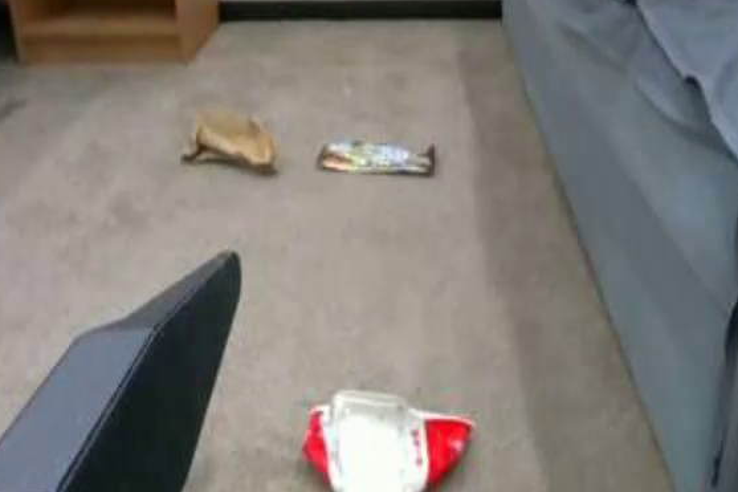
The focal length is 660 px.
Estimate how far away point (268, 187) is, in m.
1.09
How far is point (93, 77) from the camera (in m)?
1.52
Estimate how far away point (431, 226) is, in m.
1.00
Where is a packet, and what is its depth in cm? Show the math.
Location: (386, 448)
Edge pixels: (304, 440), (448, 473)
Size in the image = √((448 - 304)² + (473 - 440)²) = 148 px
Actual size ≈ 13.9 cm
Depth = focal length · actual size / size in the image = 660 · 13.9 / 148 = 62.0 cm
